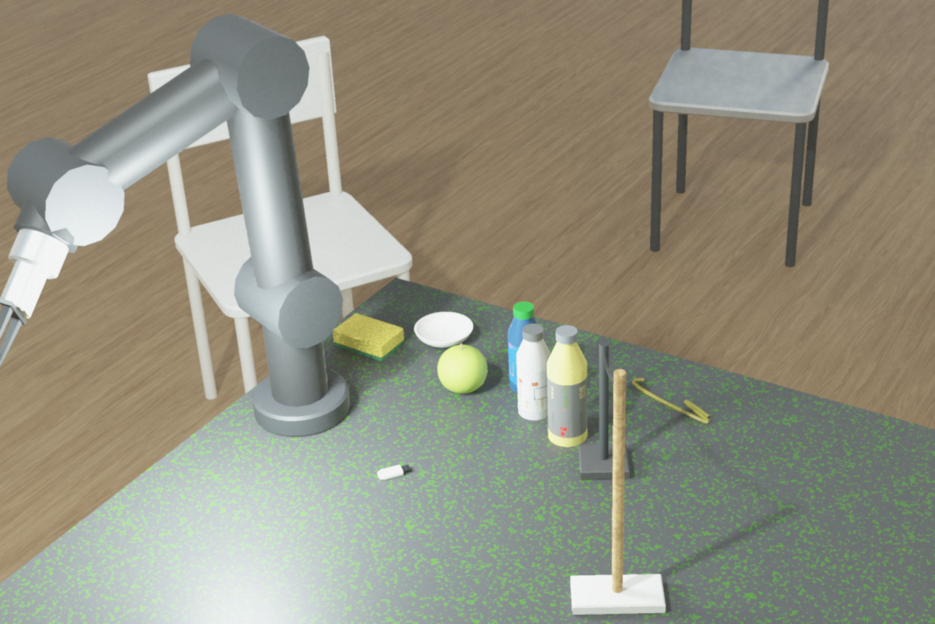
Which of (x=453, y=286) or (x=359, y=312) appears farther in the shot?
(x=453, y=286)

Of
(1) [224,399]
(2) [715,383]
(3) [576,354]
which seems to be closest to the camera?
(3) [576,354]

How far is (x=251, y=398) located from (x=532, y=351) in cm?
45.1

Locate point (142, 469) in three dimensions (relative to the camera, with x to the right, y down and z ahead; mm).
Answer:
(-752, 364, 3366)

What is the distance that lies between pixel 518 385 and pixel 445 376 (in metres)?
0.119

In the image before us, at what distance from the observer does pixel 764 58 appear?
13.579 feet

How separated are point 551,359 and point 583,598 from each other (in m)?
0.376

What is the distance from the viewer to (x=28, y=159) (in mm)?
1889

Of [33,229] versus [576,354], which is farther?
[576,354]

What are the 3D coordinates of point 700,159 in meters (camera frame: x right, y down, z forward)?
(0.743, -0.486, 4.650)

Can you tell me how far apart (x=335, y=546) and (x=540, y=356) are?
16.10 inches

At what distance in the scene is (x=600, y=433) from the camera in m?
2.008

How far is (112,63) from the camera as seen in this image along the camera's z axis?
220.92 inches

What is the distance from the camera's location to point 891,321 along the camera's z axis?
3.772 metres

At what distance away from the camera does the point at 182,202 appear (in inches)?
130.92

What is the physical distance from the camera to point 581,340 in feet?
7.631

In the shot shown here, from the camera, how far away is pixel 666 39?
557.7cm
